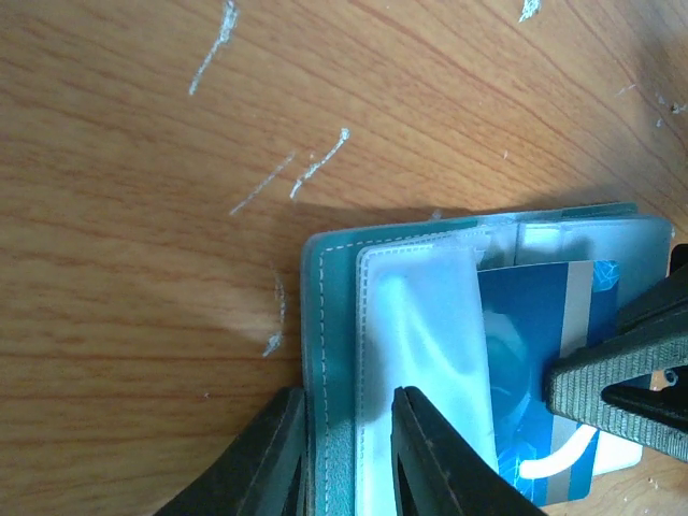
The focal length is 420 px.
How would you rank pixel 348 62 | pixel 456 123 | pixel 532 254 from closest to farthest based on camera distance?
pixel 348 62 < pixel 456 123 < pixel 532 254

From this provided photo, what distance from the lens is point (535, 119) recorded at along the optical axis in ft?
0.43

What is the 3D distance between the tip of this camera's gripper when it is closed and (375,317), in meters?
0.02

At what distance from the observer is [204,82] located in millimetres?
76

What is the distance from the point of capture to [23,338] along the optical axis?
67mm

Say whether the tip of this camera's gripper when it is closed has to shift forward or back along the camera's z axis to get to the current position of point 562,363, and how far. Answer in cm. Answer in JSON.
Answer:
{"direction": "forward", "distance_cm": 3.5}

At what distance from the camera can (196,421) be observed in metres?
0.09

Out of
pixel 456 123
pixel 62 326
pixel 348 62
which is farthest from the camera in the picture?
pixel 456 123

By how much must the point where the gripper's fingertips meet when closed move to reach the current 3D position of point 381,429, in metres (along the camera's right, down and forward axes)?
(0.009, 0.007, 0.009)

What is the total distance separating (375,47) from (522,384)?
110 millimetres

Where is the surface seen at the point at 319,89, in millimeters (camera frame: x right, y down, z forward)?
(-4, -36, 89)

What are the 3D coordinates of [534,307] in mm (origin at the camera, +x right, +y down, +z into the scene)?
(61, 15, 131)

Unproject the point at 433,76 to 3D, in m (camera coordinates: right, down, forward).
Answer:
(0.023, -0.046, 0.106)

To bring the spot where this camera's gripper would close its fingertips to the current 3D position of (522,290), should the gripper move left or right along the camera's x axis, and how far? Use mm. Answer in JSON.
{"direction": "right", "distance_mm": 55}

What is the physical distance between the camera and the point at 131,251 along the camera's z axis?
74 millimetres

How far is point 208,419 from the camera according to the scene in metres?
0.09

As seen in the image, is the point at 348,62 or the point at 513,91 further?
the point at 513,91

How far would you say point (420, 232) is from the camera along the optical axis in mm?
105

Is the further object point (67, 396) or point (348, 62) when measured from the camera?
point (348, 62)

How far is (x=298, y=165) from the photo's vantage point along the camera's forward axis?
0.291 ft

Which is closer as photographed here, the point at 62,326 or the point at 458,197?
the point at 62,326

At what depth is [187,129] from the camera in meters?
0.08

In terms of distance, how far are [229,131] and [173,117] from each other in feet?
0.03

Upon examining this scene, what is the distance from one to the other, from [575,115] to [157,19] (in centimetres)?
13.4

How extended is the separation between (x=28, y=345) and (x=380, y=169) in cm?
7.7

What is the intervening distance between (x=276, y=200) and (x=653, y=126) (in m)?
0.18
